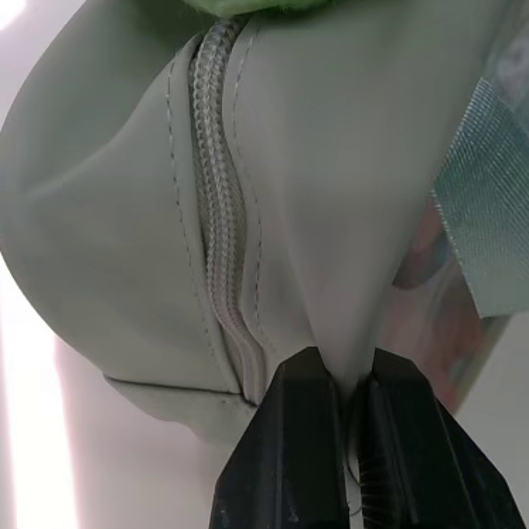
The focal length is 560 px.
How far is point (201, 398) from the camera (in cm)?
14.2
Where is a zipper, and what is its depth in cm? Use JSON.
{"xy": [217, 211], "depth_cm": 9.5}
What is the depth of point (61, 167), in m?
0.113
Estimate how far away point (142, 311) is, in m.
0.120
